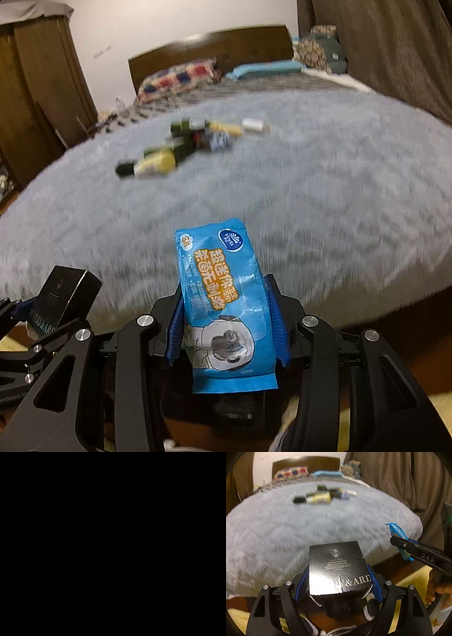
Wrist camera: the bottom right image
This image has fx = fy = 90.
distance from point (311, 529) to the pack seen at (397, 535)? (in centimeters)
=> 18.3
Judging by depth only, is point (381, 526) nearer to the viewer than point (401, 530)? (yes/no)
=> no
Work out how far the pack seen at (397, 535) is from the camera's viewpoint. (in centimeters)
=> 14.8
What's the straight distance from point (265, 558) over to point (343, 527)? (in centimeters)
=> 18.9
